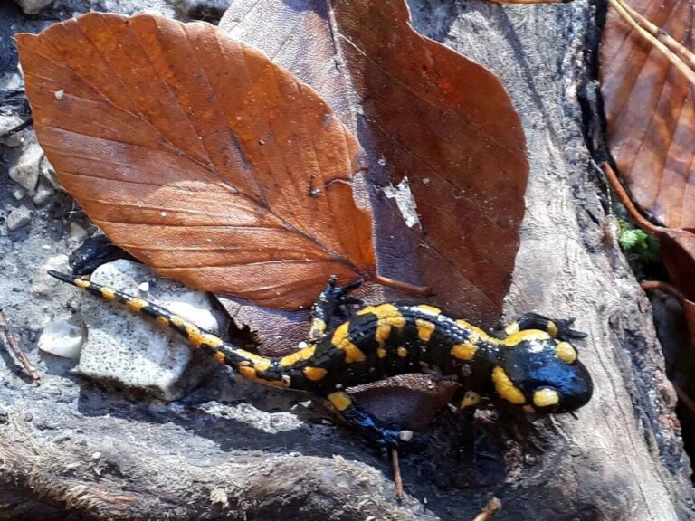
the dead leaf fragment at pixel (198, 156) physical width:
40 millimeters
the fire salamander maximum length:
98 millimeters
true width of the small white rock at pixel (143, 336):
21 millimeters
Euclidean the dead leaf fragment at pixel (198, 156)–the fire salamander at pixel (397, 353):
50 millimeters
